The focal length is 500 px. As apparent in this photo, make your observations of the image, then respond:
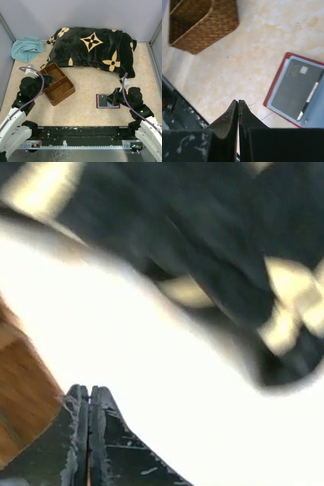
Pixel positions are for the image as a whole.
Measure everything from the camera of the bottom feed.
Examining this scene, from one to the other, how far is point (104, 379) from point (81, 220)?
14.2 centimetres

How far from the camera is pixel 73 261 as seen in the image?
457 mm

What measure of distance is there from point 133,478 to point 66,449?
1.8 cm

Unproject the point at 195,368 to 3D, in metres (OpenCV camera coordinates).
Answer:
(0.034, 0.049, 0.547)

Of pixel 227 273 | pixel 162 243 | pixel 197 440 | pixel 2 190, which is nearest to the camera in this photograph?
pixel 2 190

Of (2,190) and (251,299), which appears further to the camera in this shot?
(251,299)

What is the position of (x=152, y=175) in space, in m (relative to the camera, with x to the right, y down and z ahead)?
(-0.008, -0.110, 0.375)

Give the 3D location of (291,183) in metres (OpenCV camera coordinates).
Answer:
(0.104, -0.116, 0.433)

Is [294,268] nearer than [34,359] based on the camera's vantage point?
No

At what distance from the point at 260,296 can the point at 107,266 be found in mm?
154

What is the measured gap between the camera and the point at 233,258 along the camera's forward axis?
1.506ft

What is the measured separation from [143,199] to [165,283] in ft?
0.487

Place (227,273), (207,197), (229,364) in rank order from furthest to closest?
(229,364) > (227,273) > (207,197)

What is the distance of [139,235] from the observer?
41.8cm

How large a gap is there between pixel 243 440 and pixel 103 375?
212 millimetres

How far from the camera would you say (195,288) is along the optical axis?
20.02 inches

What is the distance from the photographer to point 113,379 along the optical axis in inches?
17.66

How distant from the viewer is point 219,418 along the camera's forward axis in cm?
55.2

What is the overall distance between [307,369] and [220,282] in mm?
175

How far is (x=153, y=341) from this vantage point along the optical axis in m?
0.509

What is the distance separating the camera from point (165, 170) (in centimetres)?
37.6

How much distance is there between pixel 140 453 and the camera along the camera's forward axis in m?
0.093

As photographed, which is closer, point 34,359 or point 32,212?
point 34,359
